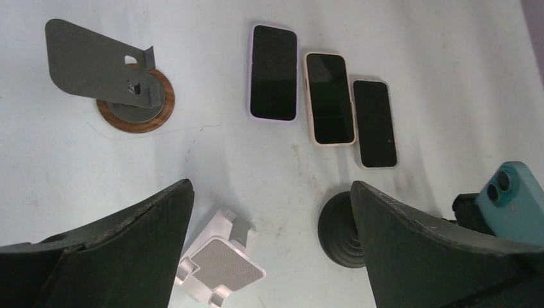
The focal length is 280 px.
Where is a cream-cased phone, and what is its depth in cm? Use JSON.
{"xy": [329, 97], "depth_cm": 43.1}
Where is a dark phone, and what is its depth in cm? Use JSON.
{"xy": [374, 124], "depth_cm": 44.9}
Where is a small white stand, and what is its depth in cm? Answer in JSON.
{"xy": [219, 266], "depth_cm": 27.9}
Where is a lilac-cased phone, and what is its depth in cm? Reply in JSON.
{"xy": [273, 72], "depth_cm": 41.0}
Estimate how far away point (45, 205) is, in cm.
31.5
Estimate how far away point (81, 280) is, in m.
0.065
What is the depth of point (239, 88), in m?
0.403
